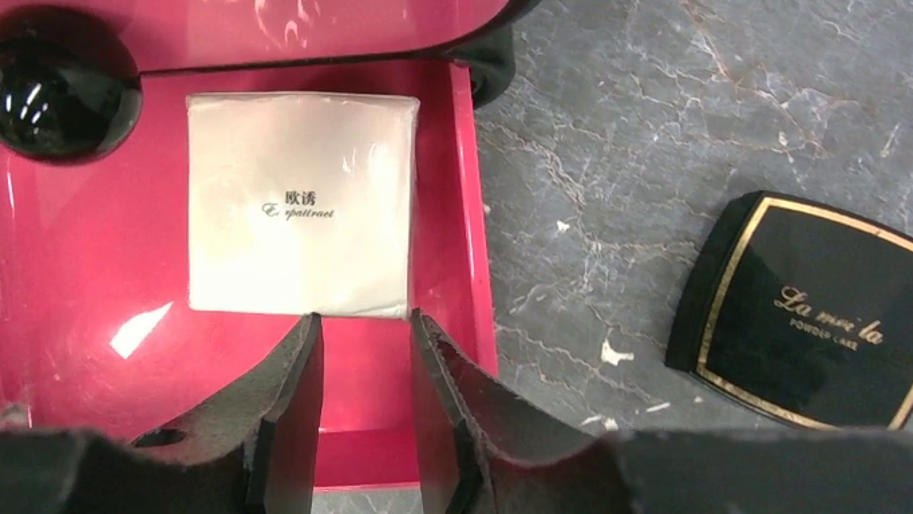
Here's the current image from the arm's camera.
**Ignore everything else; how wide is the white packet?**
around 0.054m

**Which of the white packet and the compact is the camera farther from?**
the compact

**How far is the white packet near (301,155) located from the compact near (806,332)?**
around 0.157m

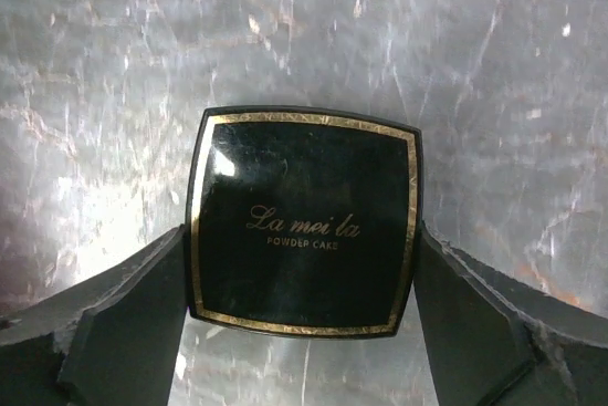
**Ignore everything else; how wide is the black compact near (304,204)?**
around 0.065m

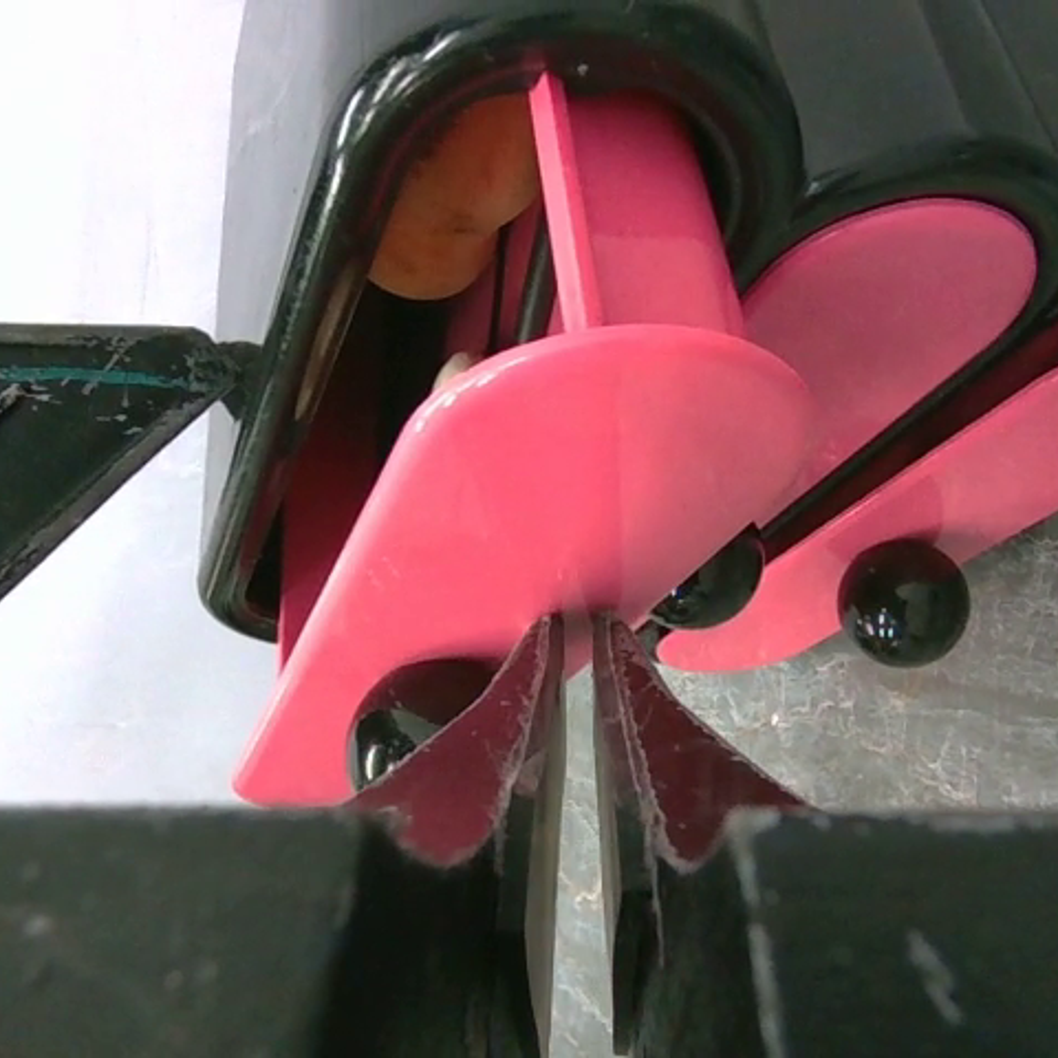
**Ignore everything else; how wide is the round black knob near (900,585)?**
around 0.029m

